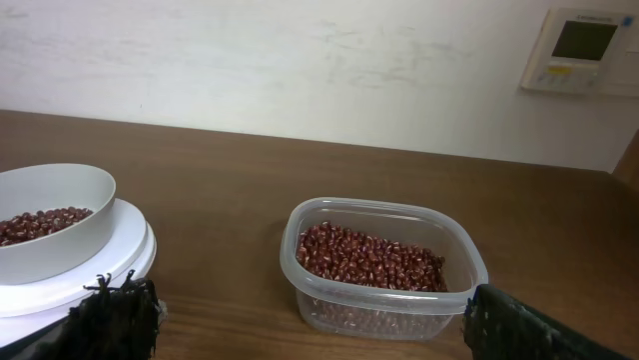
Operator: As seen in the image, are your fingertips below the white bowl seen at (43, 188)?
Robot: Yes.
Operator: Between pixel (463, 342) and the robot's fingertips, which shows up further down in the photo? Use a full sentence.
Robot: Pixel (463, 342) is further down in the photo.
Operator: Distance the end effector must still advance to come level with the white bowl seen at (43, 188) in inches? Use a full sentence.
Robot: Along the tool axis, the white bowl seen at (43, 188) sits beyond the tool tip by 7.8 inches.
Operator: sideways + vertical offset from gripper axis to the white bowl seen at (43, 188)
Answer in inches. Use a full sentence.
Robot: To center the white bowl seen at (43, 188) on the tool axis, the gripper moves 10.2 inches left and 2.4 inches down.
